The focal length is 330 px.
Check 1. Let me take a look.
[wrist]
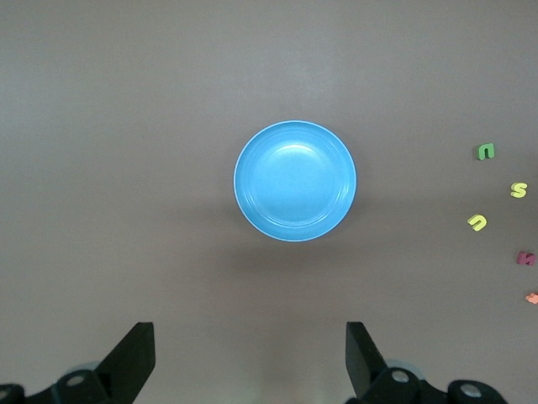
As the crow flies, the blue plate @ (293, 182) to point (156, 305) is 34.7 cm.
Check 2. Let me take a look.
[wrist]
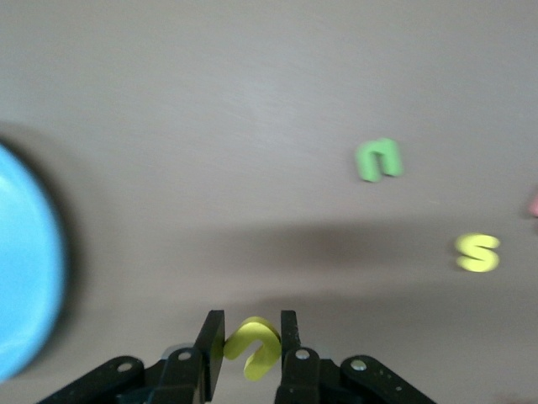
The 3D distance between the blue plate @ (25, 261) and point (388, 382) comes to 25.3 cm.
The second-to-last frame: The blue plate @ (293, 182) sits 54.6 cm from the camera.
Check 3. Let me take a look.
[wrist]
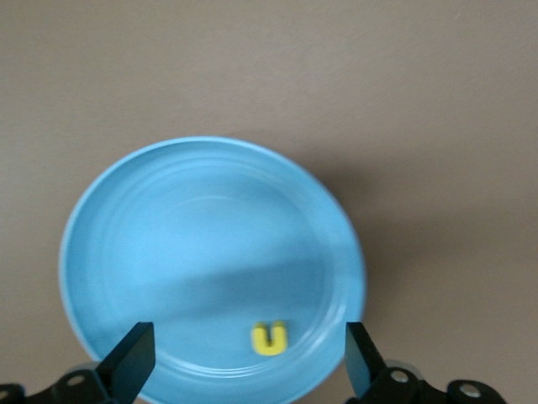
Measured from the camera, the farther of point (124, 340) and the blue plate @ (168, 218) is the blue plate @ (168, 218).
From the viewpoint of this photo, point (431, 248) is 22.4 cm away.
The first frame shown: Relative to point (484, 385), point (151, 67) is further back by 42.5 cm.
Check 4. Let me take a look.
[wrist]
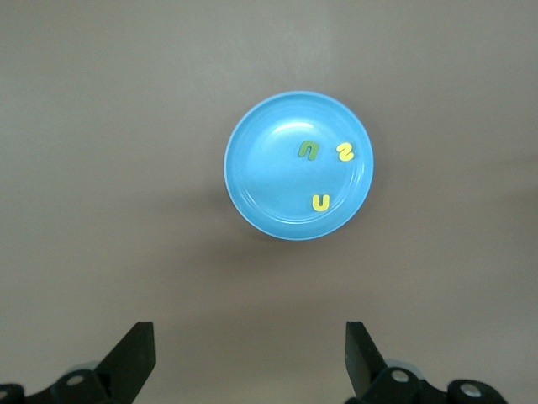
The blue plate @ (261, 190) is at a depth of 45.2 cm.
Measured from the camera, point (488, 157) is 45.9 cm away.
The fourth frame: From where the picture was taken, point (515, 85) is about 43.5 cm away.
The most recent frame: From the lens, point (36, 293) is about 48.7 cm away.
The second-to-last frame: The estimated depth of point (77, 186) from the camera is 22.4 cm.
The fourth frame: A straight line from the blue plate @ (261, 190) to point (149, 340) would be 32.1 cm long.
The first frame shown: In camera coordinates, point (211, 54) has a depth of 51.4 cm.
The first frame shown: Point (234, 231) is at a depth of 57.3 cm.
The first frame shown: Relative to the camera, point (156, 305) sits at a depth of 61.1 cm.
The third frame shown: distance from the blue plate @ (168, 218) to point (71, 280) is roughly 7.5 cm
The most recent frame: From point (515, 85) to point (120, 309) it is 65.1 cm.
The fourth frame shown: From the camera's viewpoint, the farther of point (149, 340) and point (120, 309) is point (120, 309).
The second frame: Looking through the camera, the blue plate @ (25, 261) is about 23.3 cm away.
